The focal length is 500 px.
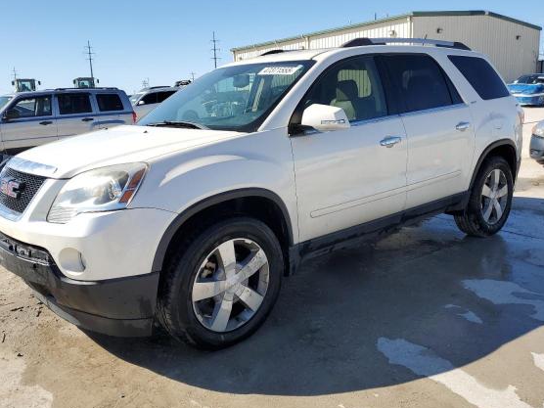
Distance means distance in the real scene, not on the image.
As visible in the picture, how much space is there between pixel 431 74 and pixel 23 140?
9319 millimetres

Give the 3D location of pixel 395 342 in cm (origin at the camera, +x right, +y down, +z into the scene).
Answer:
(78, 88, 317)

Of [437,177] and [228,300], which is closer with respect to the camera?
[228,300]

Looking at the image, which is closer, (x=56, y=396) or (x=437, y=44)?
(x=56, y=396)

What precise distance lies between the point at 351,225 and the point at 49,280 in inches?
83.1

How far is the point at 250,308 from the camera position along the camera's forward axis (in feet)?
10.6

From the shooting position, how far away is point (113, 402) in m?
2.68

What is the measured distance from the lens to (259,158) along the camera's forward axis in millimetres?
3127

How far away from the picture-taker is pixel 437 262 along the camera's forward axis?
455 centimetres

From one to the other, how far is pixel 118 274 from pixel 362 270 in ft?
7.89

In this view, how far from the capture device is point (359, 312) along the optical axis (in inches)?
142

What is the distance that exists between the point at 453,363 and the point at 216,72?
2.94m

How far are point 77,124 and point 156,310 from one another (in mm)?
9566

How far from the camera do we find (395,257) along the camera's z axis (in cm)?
471

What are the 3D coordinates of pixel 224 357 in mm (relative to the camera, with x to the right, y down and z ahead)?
(-291, 942, 3075)

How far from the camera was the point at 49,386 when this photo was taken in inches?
112

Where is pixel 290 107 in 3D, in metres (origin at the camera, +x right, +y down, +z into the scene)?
(0.12, -0.65, 3.35)

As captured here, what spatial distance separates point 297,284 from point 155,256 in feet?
5.65

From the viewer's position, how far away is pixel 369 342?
10.4 feet

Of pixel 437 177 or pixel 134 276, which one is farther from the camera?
pixel 437 177

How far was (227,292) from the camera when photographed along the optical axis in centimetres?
307

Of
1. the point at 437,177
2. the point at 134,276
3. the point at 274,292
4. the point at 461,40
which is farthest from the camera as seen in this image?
the point at 461,40

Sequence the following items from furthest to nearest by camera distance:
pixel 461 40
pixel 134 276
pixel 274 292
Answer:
pixel 461 40 > pixel 274 292 > pixel 134 276
